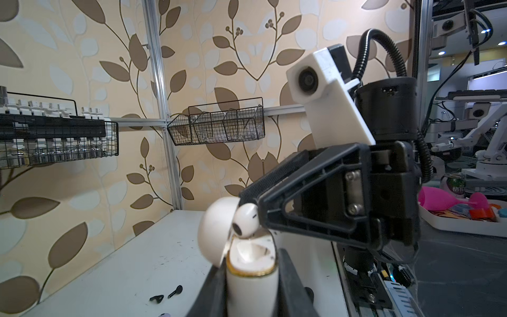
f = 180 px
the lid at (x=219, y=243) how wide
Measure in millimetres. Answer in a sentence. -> The true width of the lid at (x=219, y=243) is 15 mm.
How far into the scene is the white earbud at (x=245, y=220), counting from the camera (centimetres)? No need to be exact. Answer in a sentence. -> From the viewpoint of this photo, the white earbud at (x=245, y=220) is 9 cm away.
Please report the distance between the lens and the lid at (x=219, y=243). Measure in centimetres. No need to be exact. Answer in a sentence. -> The depth of the lid at (x=219, y=243) is 8 cm.
